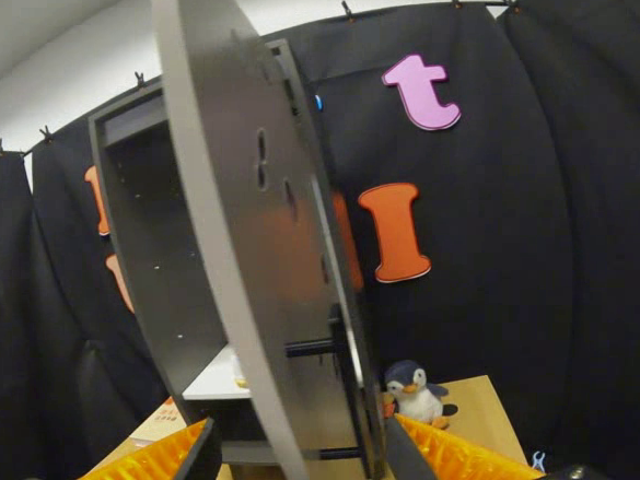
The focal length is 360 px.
pixel of the small plush penguin = x=415, y=393
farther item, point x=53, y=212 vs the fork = no fork in view
